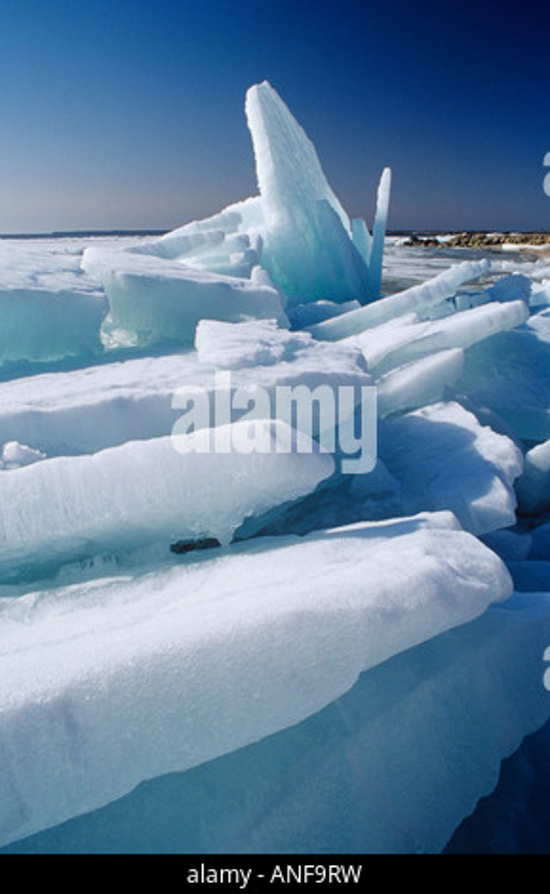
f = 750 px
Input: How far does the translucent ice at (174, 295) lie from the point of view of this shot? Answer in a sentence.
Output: The range from the camera to the translucent ice at (174, 295) is 472.7 cm.
